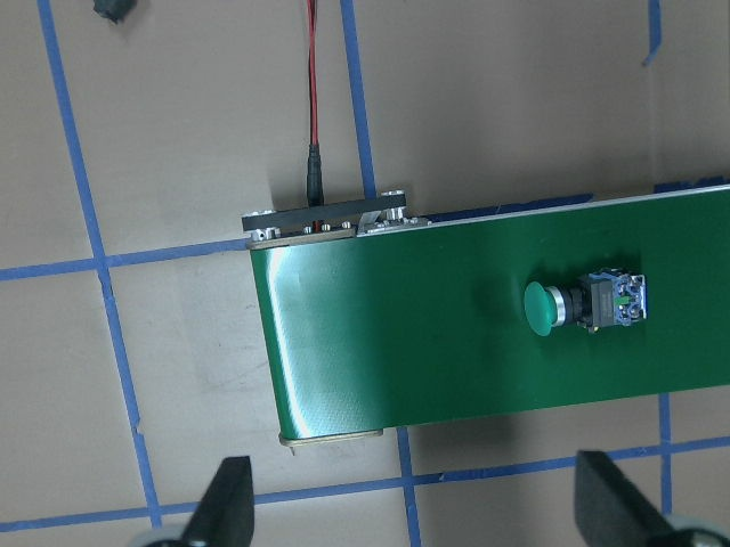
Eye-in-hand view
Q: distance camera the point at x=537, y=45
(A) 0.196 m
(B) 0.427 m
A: B
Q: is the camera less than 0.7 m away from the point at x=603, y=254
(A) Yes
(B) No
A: A
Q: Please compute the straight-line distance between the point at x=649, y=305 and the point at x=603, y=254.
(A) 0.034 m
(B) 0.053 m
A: B
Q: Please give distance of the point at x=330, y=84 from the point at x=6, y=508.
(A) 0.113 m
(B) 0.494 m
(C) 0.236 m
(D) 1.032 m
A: B
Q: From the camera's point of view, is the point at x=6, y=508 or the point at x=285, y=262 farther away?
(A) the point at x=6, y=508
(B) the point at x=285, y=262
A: A
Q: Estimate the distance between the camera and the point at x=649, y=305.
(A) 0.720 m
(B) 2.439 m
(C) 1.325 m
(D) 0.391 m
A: D
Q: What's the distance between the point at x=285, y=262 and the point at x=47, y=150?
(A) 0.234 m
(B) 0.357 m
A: A
